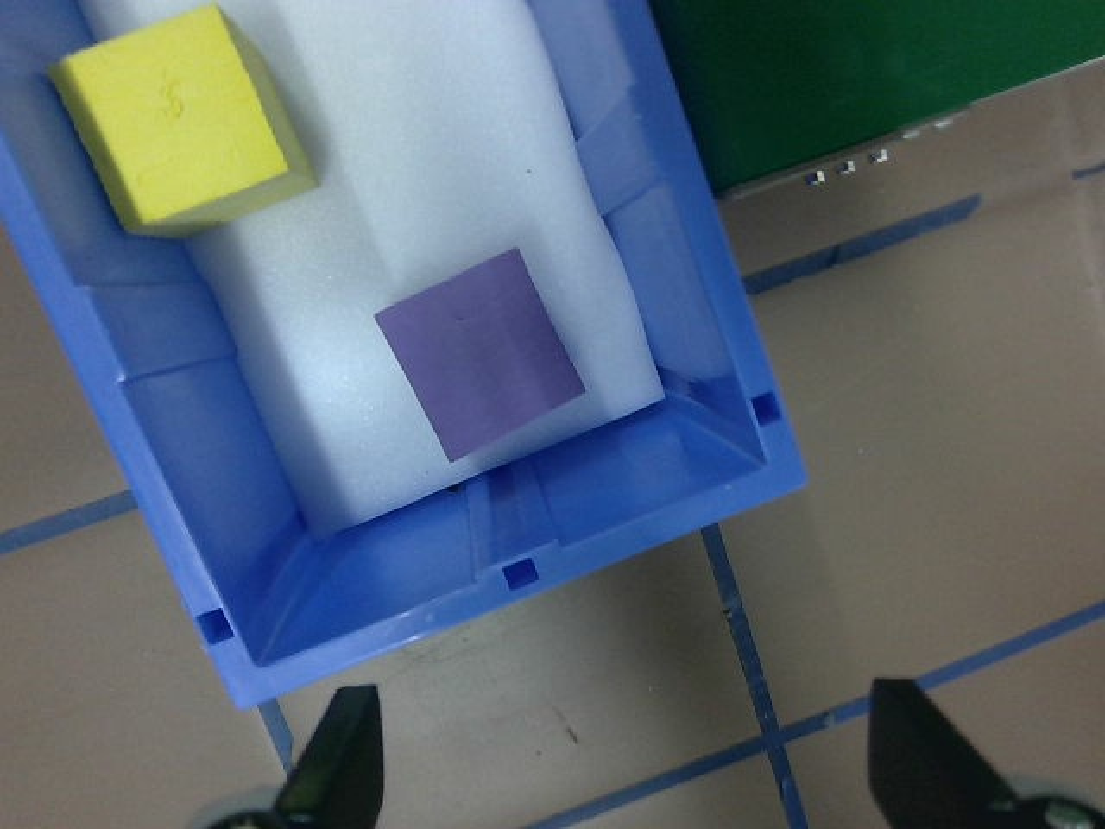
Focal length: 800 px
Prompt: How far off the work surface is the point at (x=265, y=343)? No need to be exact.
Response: It's 38 mm up.

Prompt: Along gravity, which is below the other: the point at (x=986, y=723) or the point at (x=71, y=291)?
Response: It's the point at (x=986, y=723).

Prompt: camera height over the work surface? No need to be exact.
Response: It's 394 mm up.

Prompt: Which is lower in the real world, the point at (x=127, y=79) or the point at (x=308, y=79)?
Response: It's the point at (x=308, y=79).

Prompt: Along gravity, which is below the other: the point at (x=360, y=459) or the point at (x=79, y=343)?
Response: It's the point at (x=360, y=459).

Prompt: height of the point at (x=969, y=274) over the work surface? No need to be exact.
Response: It's 0 mm up.

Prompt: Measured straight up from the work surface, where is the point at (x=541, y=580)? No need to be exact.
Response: Its height is 142 mm.

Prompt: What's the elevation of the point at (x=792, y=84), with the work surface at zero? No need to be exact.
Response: Its height is 75 mm.

